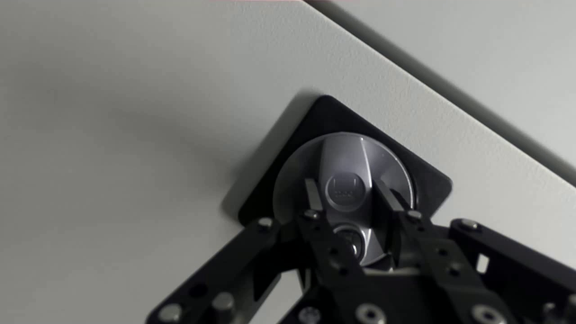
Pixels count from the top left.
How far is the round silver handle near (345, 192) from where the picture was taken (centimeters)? 16.0
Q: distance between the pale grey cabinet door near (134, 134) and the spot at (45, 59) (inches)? 2.6
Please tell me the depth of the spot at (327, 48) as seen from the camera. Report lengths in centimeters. 16.1
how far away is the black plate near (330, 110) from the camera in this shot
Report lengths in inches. 6.3
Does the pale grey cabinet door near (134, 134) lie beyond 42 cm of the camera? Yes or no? no
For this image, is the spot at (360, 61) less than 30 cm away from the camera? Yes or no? yes
